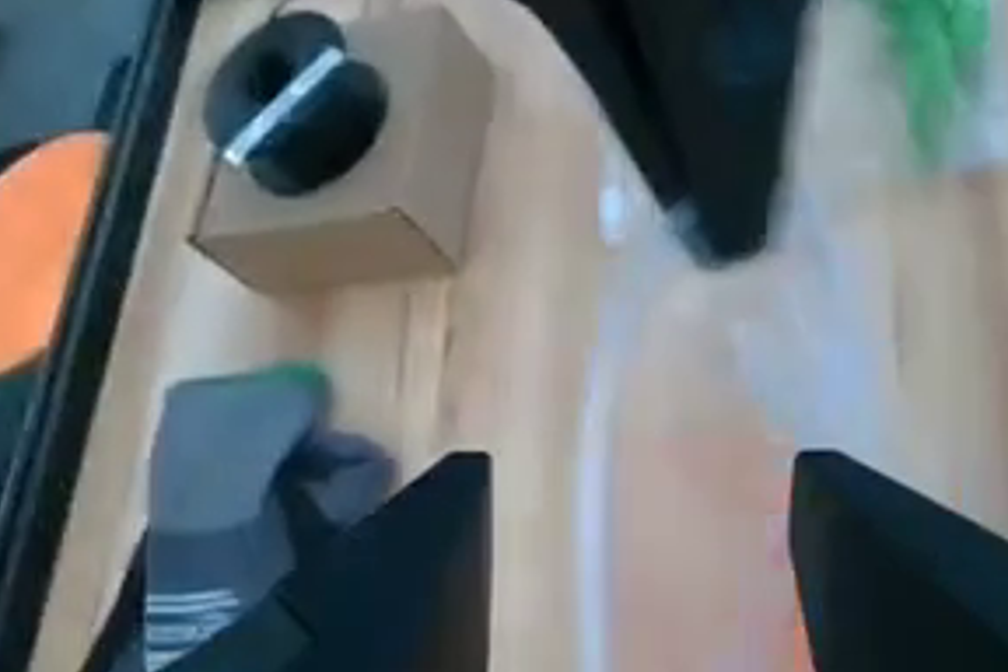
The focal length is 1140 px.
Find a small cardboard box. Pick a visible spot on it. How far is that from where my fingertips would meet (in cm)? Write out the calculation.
Where the fingertips would meet: pixel (655, 512), depth ≈ 11.0 cm
Small cardboard box: pixel (376, 229), depth ≈ 44.8 cm
Ahead = object depth - fingertip depth = 44.8 - 11.0 = 33.8 cm
Right of the fingertips ≈ -7.9 cm
Down from the fingertips ≈ -5.3 cm
Straight-line distance = √(ahead² + right² + down²) = √(33.8² + (-7.9)² + (-5.3)²) = 35.1 cm
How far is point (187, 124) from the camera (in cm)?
59.6
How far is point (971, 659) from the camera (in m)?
0.071
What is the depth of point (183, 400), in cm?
46.7
